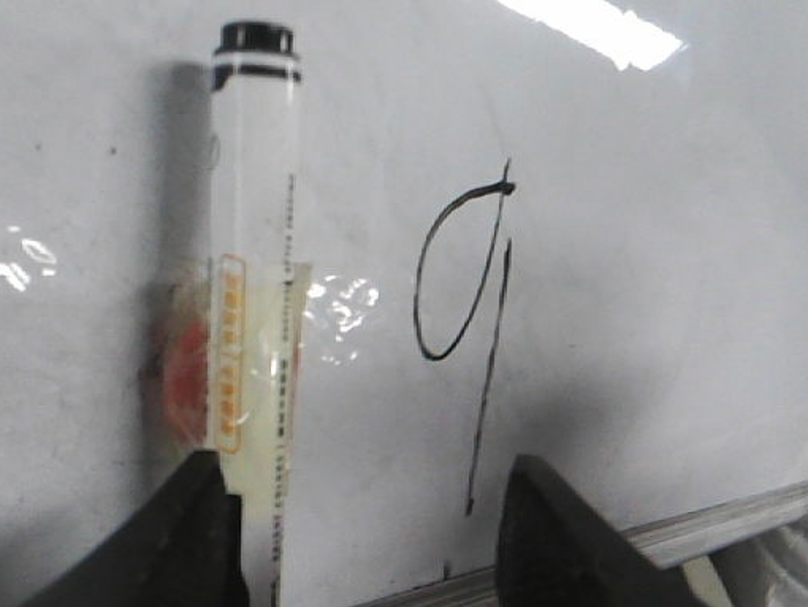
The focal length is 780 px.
- So if I just push forward from here, do I pass within 5 cm of the whiteboard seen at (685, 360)? (Y/N)
- N
- How much approach distance remains between the fingertips and the whiteboard in centimetres? Round it.
- 16 cm
